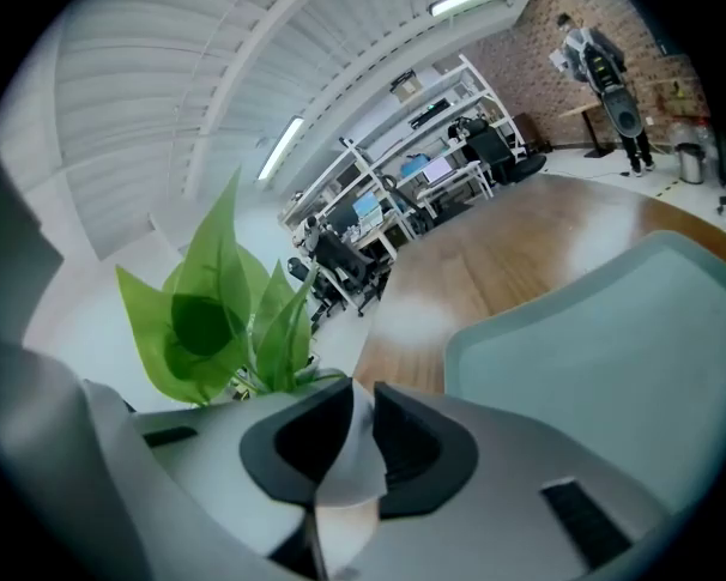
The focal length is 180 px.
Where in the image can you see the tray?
(613, 328)

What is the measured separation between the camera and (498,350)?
0.535ft

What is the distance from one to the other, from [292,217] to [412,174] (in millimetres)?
2417

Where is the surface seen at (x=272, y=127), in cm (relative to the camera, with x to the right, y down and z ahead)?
(-136.7, -244.6, 196.7)

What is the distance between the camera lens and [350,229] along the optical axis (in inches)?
97.37

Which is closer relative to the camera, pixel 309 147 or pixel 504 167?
pixel 504 167

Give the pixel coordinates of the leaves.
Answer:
(213, 308)

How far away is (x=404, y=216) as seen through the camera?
96.14 inches

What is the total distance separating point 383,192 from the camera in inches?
91.99

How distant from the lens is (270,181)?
3.258 m

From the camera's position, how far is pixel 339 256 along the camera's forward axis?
1.822 m

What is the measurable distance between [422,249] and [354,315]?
1.941 meters

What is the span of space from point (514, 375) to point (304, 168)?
409.2cm

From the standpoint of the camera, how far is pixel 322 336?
8.277ft

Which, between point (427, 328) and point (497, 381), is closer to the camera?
point (497, 381)

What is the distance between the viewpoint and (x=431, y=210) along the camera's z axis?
1.922 metres

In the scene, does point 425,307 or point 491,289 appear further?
point 425,307

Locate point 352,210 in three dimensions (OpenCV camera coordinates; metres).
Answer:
(-0.142, -1.117, 2.374)

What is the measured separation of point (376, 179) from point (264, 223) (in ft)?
7.117
